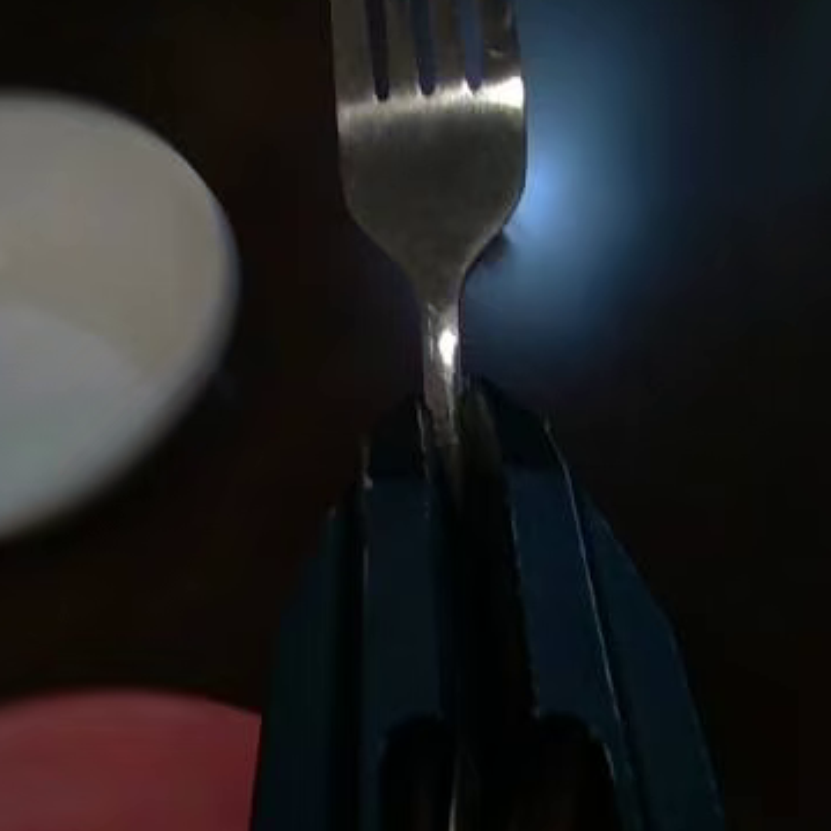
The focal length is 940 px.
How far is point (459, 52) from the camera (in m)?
0.123
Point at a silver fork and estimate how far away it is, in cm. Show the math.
Position in the image: (429, 158)
Opposite edges: (338, 135), (523, 120)
Size in the image = √((523 - 338)² + (135 - 120)²) = 186 px
Real size ≈ 2.4 cm
Distance from the camera = focal length × real size / size in the image = 940 × 2.4 / 186 = 12.1 cm
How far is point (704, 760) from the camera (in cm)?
6.5
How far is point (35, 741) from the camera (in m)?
0.205
